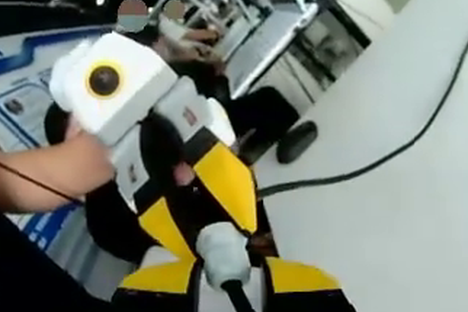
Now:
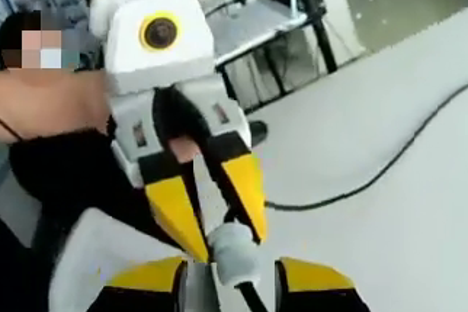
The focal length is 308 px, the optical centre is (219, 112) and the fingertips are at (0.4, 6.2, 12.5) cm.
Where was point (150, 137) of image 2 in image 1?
[139, 171]
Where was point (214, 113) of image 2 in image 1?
[185, 120]
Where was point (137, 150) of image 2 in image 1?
[131, 187]
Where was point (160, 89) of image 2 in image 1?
[142, 121]
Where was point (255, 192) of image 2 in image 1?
[236, 186]
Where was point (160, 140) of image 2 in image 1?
[148, 170]
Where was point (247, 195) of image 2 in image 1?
[225, 191]
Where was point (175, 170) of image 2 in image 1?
[159, 193]
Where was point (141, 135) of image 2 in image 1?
[133, 173]
